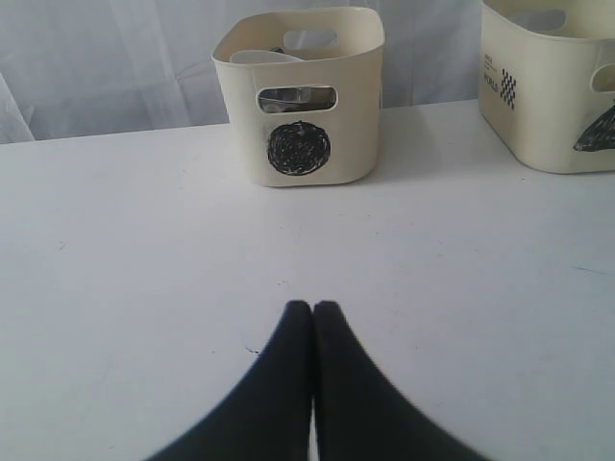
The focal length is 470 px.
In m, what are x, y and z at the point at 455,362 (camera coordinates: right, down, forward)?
(0.098, 0.100, 0.311)

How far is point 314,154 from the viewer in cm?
49.6

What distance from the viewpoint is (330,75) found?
440 millimetres

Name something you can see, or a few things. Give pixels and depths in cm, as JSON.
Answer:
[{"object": "circle bin", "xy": [303, 107], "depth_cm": 47.3}]

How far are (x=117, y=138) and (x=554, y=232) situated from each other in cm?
58.9

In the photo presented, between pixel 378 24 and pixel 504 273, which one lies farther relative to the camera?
pixel 378 24

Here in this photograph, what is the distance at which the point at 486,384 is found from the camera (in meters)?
0.295

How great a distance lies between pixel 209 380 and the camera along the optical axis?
316mm

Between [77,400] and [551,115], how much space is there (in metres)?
0.471

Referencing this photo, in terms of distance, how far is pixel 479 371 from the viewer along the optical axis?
304 mm

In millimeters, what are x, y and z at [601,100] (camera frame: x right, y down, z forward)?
(271, -100, 439)

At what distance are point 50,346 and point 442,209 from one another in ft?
1.178

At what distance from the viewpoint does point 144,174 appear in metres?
0.597

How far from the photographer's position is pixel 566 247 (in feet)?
1.325

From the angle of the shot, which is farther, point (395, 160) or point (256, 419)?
point (395, 160)

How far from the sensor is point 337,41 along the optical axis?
2.154ft

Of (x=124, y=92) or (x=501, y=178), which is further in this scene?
(x=124, y=92)

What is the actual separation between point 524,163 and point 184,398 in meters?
0.421
